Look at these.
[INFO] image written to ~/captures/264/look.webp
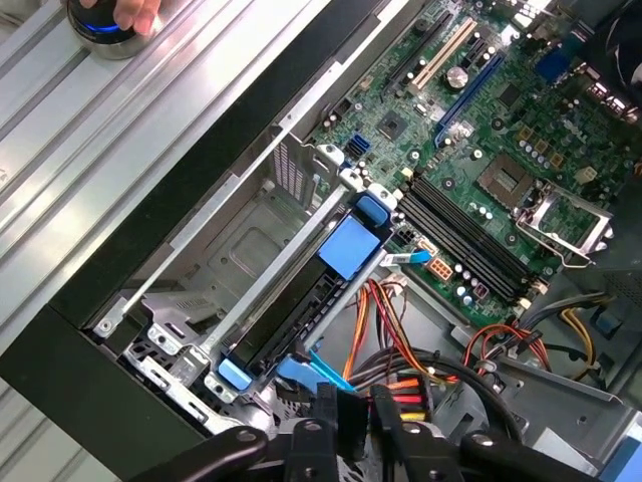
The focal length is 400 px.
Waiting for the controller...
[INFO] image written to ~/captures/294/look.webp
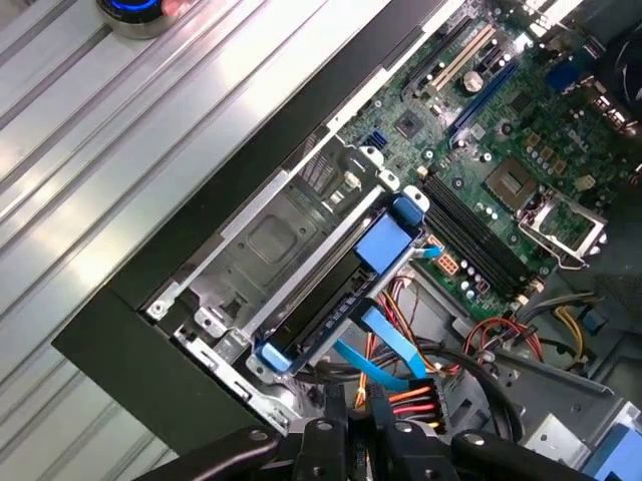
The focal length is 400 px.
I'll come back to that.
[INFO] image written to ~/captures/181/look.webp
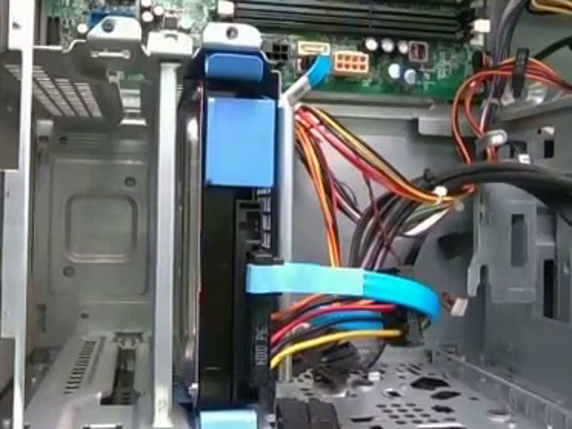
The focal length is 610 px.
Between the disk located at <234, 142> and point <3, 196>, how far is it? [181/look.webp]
~6.7 centimeters
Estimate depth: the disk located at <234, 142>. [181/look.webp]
~18.3 centimeters
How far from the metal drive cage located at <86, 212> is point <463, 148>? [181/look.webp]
~21.2 centimeters
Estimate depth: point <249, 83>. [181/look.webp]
~18.6 centimeters
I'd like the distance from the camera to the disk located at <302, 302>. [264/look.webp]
~20.4 centimeters
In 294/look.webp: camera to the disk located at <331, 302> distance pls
~21.8 centimeters
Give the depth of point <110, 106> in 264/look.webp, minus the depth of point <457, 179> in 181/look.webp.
5.6 centimeters
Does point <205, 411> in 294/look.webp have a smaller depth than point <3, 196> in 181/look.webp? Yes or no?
No
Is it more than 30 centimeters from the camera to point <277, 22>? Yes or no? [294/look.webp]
Yes
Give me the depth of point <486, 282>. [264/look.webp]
~35.3 centimeters
